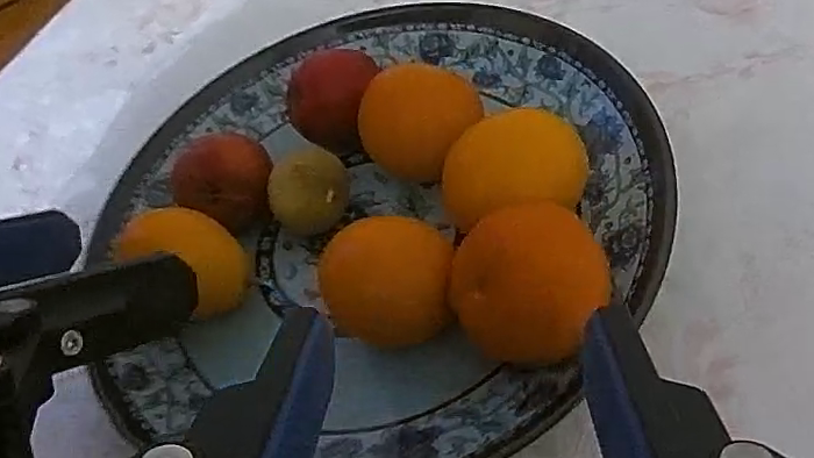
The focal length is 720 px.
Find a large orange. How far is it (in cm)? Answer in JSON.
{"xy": [528, 281], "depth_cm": 14.5}
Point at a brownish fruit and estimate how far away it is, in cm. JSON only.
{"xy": [218, 176], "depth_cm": 19.8}
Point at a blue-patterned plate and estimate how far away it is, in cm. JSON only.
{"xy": [425, 417], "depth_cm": 15.8}
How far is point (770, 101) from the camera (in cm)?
21.0
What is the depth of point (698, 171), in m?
0.199
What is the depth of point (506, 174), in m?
0.172
